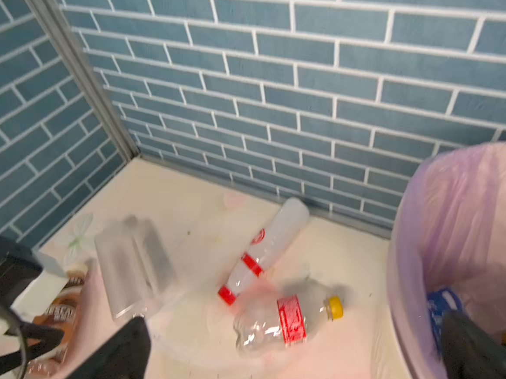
Estimate the straight-line distance from the gripper tips to the yellow cap at column 335, row 304. Tell me briefly.
410mm.
Sideways distance, fingertips to the red cap at column 225, row 293? Tell me briefly.
Should be 111mm to the left.
How far forward along the approach axis does the red cap at column 225, row 293 sit relative to the gripper's fingertips? Tell me briefly.
About 287mm along the axis.
